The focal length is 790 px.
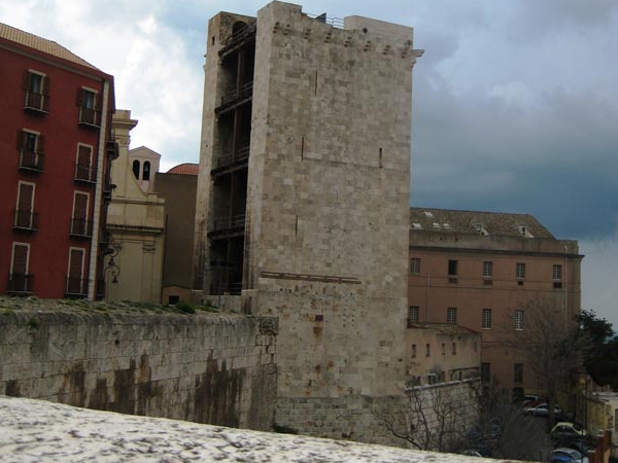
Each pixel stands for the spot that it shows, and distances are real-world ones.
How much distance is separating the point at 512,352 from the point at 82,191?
3103 cm

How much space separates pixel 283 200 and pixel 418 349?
1085 centimetres

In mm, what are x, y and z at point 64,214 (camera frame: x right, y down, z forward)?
(-8183, -569, 26511)

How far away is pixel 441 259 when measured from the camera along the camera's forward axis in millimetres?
49405

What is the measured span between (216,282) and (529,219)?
1227 inches

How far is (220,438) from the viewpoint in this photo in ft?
13.7

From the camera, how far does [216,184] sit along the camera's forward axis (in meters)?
33.2

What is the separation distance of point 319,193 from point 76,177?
27.7 feet

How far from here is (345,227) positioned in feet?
94.4

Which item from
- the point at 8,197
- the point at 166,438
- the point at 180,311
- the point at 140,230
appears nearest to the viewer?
the point at 166,438

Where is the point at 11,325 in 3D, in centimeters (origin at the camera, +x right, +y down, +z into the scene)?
(-460, 146, 1229)

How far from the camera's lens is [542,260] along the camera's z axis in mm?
50781

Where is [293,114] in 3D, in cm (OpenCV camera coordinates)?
(-57, -420, 2834)

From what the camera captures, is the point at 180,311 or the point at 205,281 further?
the point at 205,281

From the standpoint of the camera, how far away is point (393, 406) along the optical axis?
29.0 meters

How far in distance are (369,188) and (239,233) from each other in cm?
535

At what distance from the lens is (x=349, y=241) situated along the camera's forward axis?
28.8 m

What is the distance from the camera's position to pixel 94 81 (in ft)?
90.4

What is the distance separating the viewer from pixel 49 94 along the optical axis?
84.6 ft

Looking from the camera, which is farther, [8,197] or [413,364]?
[413,364]

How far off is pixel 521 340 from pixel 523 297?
4.00m

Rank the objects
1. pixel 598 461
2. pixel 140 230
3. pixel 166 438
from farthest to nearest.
pixel 140 230
pixel 598 461
pixel 166 438

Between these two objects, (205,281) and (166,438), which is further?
(205,281)
